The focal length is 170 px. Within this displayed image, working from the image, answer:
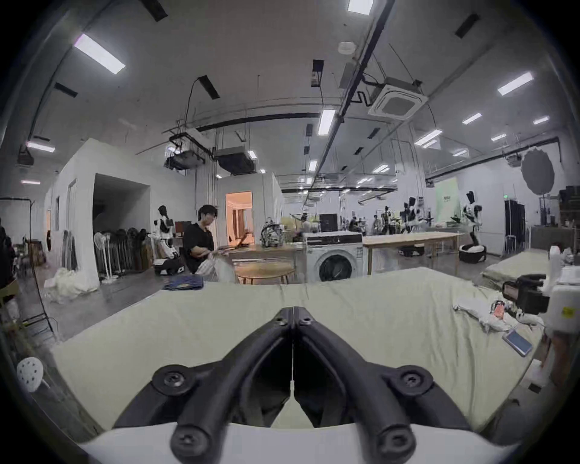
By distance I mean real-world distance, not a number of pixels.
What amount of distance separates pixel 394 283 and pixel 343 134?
813.0 cm

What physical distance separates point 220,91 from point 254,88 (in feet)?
3.617

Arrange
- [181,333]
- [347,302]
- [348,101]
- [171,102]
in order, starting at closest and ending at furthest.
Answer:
[181,333] → [347,302] → [348,101] → [171,102]

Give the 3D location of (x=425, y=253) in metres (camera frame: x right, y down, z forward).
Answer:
(3.657, 0.570, 3.712)

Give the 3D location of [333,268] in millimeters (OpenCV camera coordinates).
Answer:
(448, 366, 1710)

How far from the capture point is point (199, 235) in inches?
70.37

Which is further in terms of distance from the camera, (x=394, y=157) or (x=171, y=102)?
(x=394, y=157)

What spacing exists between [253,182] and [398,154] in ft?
20.017

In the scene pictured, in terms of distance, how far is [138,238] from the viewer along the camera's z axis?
334.7cm

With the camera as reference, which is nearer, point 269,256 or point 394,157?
point 269,256

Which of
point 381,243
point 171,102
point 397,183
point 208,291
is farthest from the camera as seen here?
point 397,183

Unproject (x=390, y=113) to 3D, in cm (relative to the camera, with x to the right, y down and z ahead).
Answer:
(217.9, -258.3, 273.5)

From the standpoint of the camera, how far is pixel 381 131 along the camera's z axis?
6.451 meters

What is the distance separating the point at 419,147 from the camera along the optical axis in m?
5.470

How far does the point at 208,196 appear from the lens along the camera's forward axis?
5.909 meters

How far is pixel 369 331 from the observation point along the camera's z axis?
52.5 cm

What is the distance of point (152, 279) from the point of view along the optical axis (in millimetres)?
2845

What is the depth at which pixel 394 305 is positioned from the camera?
0.673 meters

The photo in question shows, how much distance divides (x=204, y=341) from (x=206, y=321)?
0.144 m

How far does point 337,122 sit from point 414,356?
4988mm

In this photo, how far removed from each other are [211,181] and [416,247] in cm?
717.0

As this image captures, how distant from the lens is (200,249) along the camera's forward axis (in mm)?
1717

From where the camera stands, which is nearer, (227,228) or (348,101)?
(348,101)
